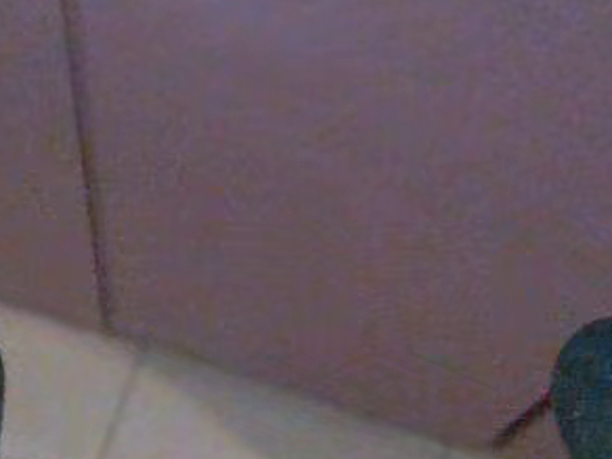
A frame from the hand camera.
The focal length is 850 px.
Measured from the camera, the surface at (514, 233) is 49 cm away.
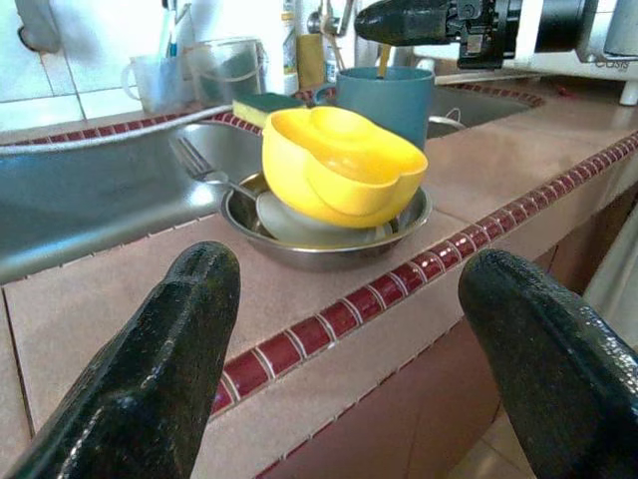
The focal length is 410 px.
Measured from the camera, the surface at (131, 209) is 60 cm away.
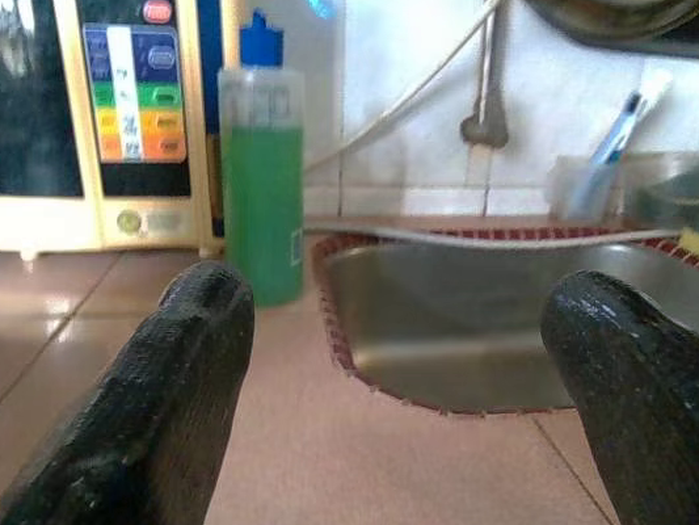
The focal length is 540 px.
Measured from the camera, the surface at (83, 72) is 41 cm away.
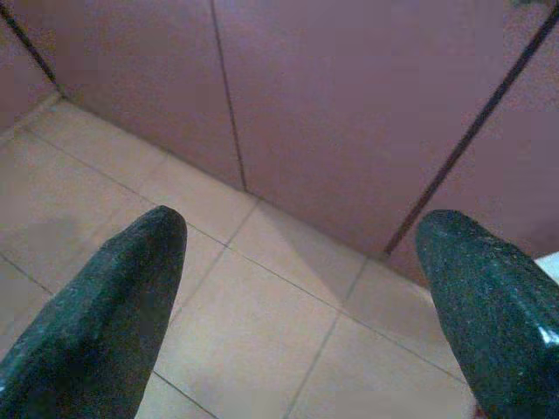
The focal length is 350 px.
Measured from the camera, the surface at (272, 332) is 77 cm away.
